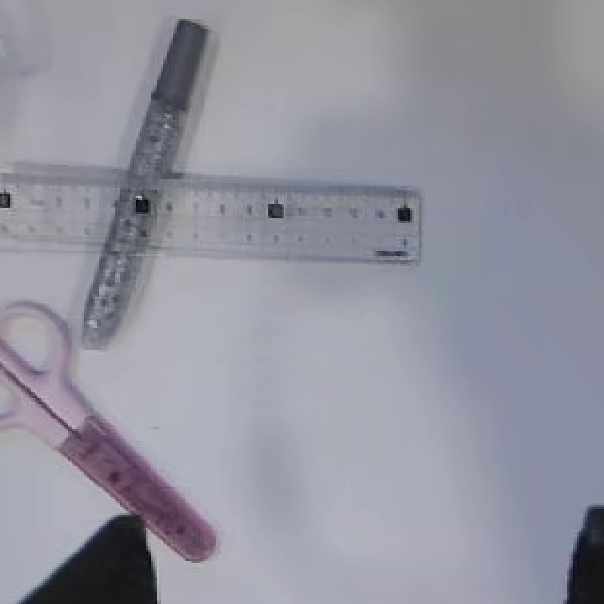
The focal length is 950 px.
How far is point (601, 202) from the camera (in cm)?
36.8
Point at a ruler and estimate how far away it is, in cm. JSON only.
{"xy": [210, 218], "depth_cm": 36.3}
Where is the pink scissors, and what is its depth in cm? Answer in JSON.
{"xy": [82, 430], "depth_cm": 36.8}
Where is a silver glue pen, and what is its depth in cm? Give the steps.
Position in the image: (140, 181)
Edge pixels: (94, 345), (196, 23)
Apparent size = √((196 − 94)² + (345 − 23)²) = 338 px
True size ≈ 13.0 cm
Distance from the camera = focal length × true size ÷ apparent size = 950 × 13.0 ÷ 338 = 36.5 cm
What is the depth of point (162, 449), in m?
0.370
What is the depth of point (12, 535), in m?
0.371
